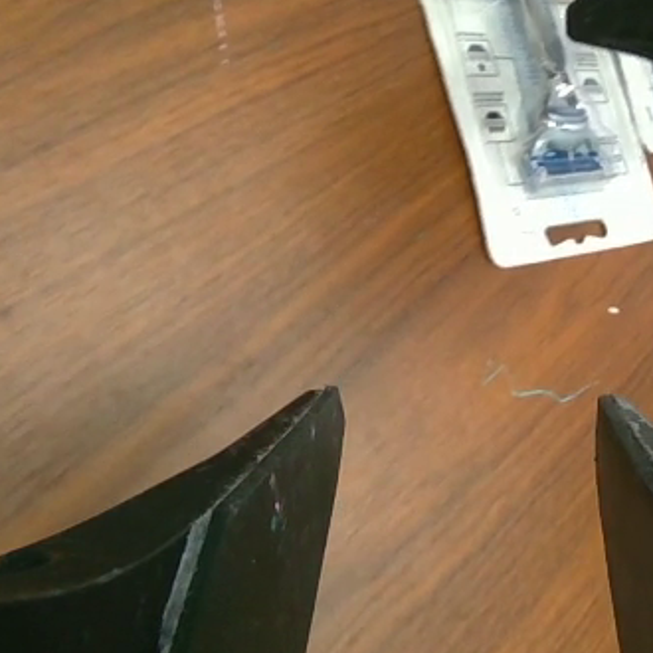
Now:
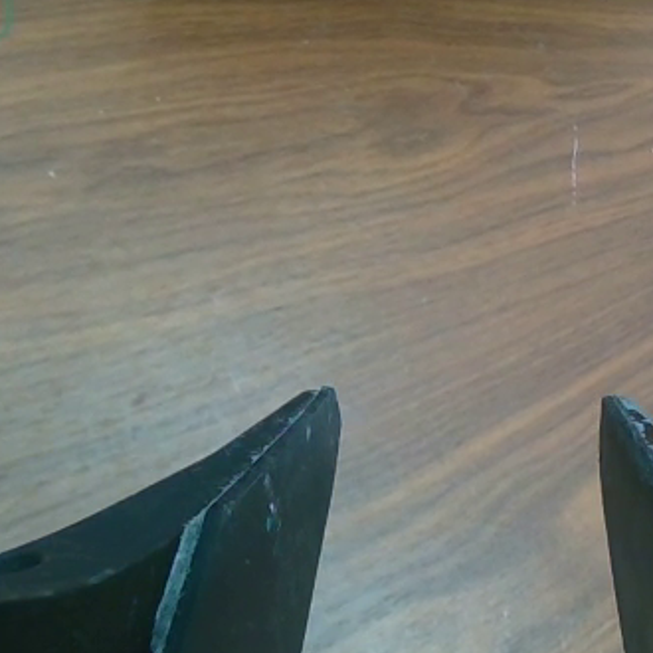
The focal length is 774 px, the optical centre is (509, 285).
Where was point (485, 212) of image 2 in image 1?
[63, 105]
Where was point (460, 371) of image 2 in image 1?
[50, 364]
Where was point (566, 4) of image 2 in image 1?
out of view
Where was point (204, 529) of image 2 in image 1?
on the gripper
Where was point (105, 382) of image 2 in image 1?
out of view
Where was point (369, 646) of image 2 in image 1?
out of view
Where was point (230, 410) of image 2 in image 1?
out of view
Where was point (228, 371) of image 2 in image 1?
out of view
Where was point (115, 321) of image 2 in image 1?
out of view
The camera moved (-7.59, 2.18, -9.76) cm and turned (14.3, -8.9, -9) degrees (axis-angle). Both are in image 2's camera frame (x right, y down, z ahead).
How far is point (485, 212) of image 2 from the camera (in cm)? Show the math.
In image 1: (63, 105)
Lens distortion: small
Corrected for the turn = (63, 105) rotated by (-14.3, 8.9, 9) degrees = (238, 255)
Parallax in x = 238 - 485 = -247 px
Pixels from centre = 238 - 509 = -271 px
Depth = (focal length * move right - pixels from centre * move ahead) / parallax = (774 * (-7.59) - (-271) * (-9.76)) / (-247) = (-5874.66 - 2644.96) / (-247) = -8519.62 / (-247) = 34.5 cm
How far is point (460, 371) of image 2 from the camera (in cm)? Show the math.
In image 1: (50, 364)
Lens distortion: small
Corrected for the turn = (50, 364) rotated by (-14.3, 8.9, 9) degrees = (163, 490)
Parallax in x = 163 - 460 = -297 px
Pixels from centre = 163 - 509 = -346 px
Depth = (focal length * move right - pixels from centre * move ahead) / parallax = (774 * (-7.59) - (-346) * (-9.76)) / (-297) = (-5874.66 - 3376.96) / (-297) = -9251.62 / (-297) = 31.2 cm
